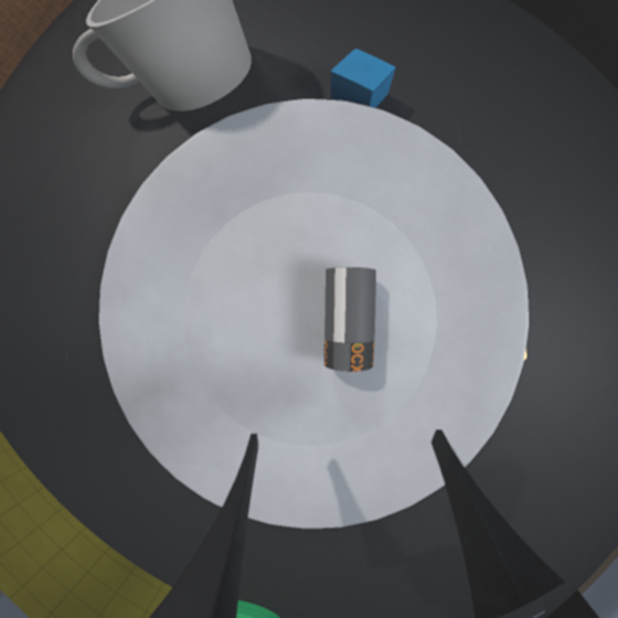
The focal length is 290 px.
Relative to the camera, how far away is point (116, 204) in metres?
0.17

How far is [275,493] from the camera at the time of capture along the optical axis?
0.507 feet

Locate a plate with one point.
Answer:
(257, 300)

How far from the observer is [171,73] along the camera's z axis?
0.12 metres

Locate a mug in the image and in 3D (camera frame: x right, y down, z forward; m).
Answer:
[169,49], at (-0.078, -0.145, 0.100)

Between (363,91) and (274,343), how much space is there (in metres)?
0.16

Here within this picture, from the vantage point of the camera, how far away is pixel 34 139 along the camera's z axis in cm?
17.5

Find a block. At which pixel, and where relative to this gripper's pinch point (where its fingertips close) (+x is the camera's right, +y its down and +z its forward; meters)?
(361, 80), offset (0.015, -0.185, 0.025)

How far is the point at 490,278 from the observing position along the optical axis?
0.467ft

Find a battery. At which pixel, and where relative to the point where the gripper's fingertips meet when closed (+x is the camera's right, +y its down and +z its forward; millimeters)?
(350,318), offset (3, -48, 29)

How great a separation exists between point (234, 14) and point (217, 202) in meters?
0.13

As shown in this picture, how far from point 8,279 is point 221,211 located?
0.26m

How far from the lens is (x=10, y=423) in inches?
7.46

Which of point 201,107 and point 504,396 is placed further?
point 201,107

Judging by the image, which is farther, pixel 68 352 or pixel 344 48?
pixel 68 352

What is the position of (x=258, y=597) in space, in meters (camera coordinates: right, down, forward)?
(-0.049, 0.282, 0.178)

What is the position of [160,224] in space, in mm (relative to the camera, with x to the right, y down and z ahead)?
(-90, -51, 153)

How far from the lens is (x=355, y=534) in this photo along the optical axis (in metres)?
0.17

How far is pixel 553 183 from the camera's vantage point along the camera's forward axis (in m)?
0.15

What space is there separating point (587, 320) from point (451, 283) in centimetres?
14.1
